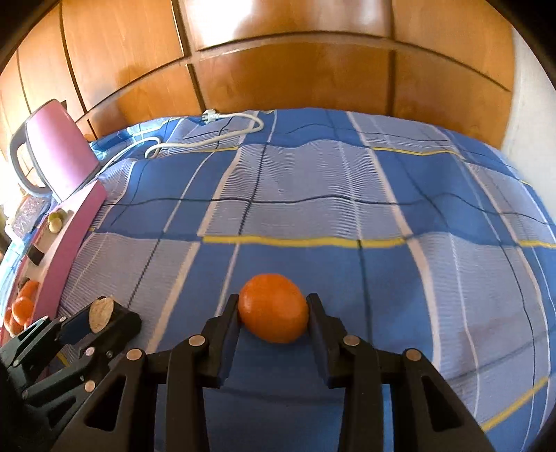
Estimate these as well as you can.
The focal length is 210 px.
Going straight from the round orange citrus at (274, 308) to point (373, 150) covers 23.6 cm.
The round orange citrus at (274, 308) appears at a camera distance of 9.8 cm.
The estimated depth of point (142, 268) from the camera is 16.0 cm.
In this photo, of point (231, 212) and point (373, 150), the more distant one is point (373, 150).
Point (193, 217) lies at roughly 19.4 cm from the camera.
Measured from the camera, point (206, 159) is 25.4 cm away.
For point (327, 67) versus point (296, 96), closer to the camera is point (327, 67).
